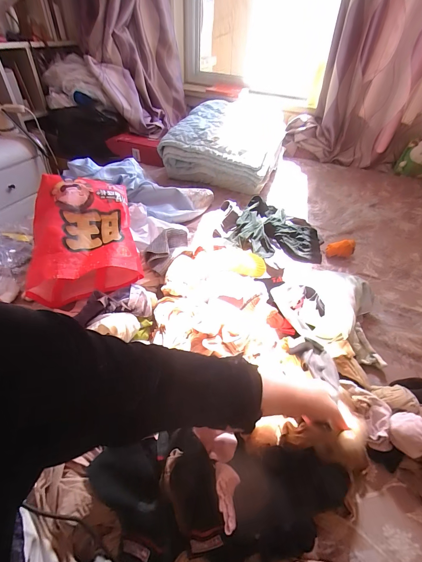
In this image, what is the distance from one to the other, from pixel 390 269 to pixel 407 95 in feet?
2.982

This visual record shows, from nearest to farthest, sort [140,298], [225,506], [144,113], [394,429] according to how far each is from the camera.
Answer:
[225,506]
[394,429]
[140,298]
[144,113]

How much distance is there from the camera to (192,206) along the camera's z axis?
106.2 cm

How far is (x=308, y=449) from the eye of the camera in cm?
42.0

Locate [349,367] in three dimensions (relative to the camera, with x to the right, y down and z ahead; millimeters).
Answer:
(273, 172, 547)

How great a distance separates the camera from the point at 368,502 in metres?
0.448

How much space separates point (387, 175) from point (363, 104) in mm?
360

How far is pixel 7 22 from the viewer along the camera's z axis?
3.947 ft

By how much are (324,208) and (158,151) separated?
0.727 meters

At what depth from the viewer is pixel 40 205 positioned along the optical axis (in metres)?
0.697

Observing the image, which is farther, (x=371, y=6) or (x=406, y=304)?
(x=371, y=6)

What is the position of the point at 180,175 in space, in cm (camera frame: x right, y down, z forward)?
(-13.2, -46.1, 120.4)

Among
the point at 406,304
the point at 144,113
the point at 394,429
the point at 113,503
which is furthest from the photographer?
the point at 144,113

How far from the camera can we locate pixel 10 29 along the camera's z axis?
123.2cm

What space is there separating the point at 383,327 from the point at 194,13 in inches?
62.95

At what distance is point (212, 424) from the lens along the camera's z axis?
36.8 cm

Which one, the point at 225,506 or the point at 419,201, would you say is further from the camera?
the point at 419,201

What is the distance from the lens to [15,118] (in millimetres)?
1290

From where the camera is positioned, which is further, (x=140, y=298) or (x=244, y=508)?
(x=140, y=298)

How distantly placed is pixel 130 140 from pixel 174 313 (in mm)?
1172

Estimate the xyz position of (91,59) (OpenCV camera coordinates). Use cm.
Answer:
(-55.3, -102.3, 127.1)

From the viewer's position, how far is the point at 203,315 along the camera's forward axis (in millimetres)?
605

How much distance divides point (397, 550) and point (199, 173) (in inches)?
46.75
